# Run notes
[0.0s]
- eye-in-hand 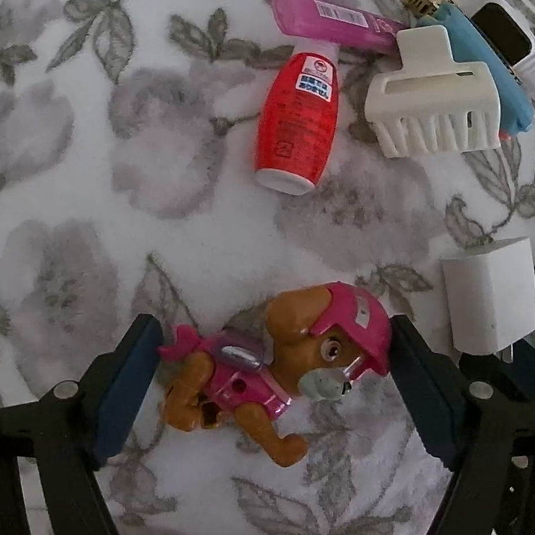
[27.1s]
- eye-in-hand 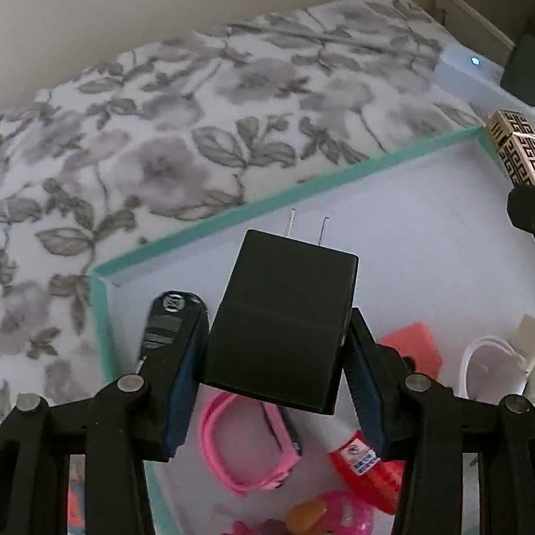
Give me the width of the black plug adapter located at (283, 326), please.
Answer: Around 38 millimeters
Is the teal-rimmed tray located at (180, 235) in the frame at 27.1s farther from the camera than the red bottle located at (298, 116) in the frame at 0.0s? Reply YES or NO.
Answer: YES
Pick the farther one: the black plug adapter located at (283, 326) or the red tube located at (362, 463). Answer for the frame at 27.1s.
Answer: The red tube
